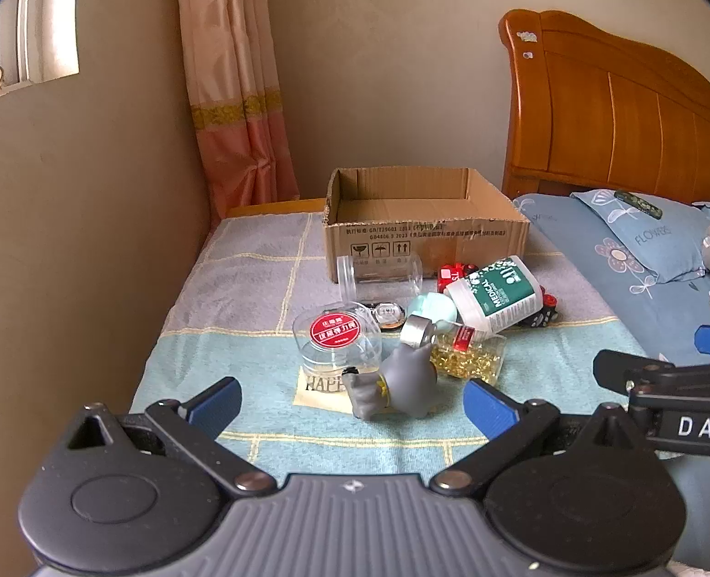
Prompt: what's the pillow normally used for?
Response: Resting your head on

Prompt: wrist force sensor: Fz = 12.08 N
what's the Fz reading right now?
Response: 12.08 N

Prompt: how far is it the pink curtain located at <238, 111> to the red label located at <334, 340>
Give it in centimeters. Leave out the unit.
Response: 66.3

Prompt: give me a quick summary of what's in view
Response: A gripper with blue pads faces a cloth-covered surface holding an open cardboard box, several clear containers, a white and green tub and a small grey figurine, with a bed on the right and a curtain behind.

Prompt: Is the surface at <347, 189> or the surface at <501, 379> the nearer one?
Response: surface at <501, 379>

Prompt: Pick the nearer of the red label located at <334, 340> and the surface at <243, 56>.
Response: red label located at <334, 340>

Prompt: What distance is the pink curtain located at <238, 111> from the camera at, in centimeters? Leave out the unit.
Response: 68.9

